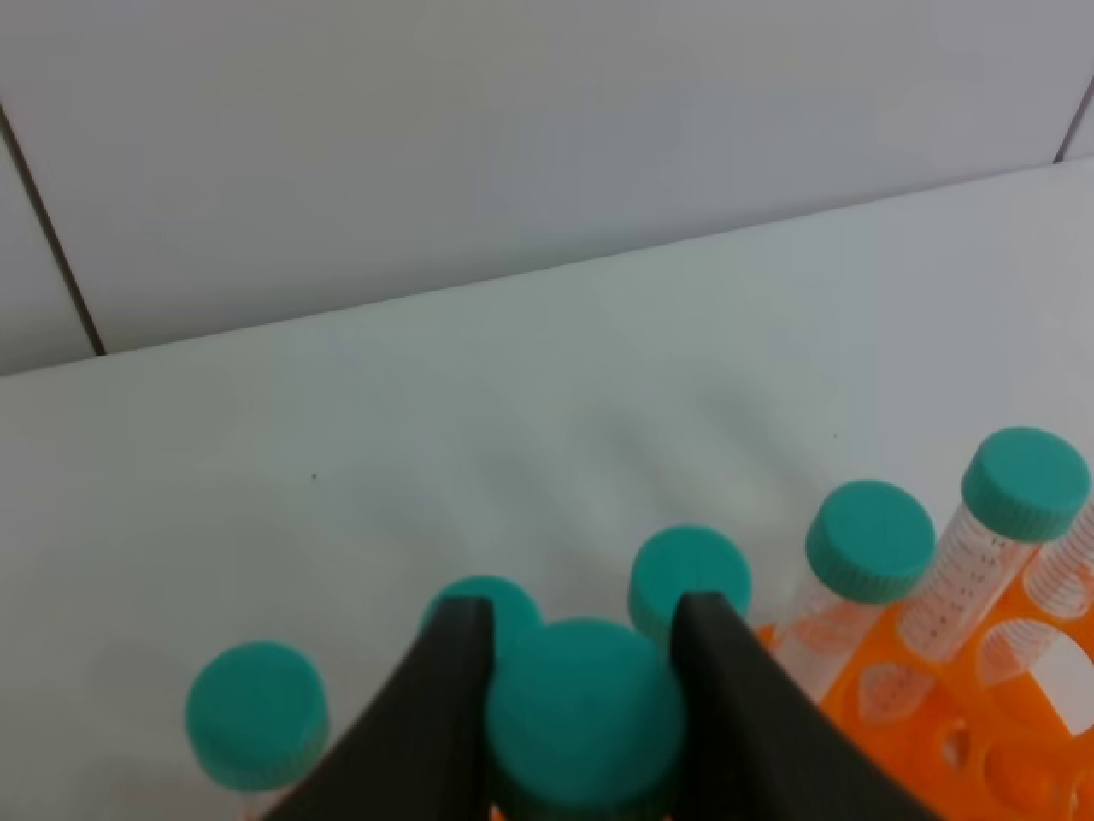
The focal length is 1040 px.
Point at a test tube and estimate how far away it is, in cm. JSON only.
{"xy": [872, 534], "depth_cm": 18.6}
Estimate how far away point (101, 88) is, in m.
0.309
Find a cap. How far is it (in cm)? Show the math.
Location: (257, 705)
Edges: (244, 644), (268, 789)
Span in pixels = √((268 − 244)² + (789 − 644)²) = 147 px
True span ≈ 2.2 cm
Depth = focal length × true span / span in pixels = 1040 × 2.2 / 147 = 15.6 cm
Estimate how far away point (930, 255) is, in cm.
41.8
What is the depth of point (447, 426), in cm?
34.7
